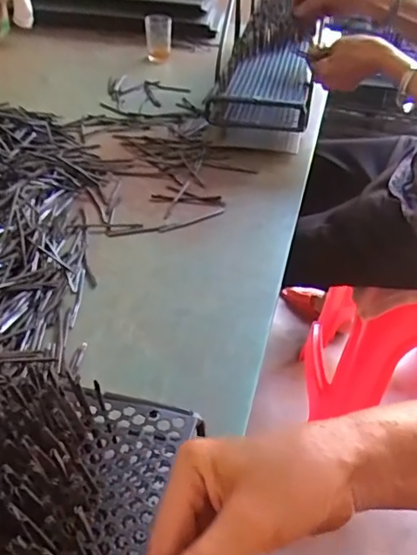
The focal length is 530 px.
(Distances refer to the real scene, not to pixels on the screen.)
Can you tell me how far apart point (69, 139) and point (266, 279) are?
0.466m

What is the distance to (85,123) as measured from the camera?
0.957 meters

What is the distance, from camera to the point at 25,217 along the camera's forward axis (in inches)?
24.92

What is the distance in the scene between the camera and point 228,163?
850mm

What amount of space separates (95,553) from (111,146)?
0.722m

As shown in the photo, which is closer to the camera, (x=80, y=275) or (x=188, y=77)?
(x=80, y=275)

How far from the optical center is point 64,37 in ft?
4.356

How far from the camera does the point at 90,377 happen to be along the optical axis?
19.49 inches

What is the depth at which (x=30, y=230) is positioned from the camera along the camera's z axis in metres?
0.624

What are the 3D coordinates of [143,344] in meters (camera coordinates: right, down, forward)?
(-0.066, 0.068, 0.528)

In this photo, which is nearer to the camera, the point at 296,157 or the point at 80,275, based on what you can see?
the point at 80,275

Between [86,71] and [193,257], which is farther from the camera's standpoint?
[86,71]

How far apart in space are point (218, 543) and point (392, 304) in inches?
28.08

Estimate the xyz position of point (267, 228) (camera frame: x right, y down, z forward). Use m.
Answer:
(0.076, -0.062, 0.696)

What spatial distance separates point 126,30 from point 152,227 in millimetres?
841

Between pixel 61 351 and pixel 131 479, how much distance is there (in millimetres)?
231

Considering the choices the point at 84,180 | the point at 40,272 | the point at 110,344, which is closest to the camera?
the point at 110,344

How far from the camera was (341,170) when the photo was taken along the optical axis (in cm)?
112.6

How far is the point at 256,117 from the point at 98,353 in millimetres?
493

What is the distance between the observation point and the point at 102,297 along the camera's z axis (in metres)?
0.584

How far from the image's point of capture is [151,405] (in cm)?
35.7

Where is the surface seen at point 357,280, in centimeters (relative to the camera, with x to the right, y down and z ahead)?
(23.5, 0.6, 85.3)

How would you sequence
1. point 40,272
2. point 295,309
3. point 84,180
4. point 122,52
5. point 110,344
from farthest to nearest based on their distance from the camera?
point 295,309, point 122,52, point 84,180, point 40,272, point 110,344
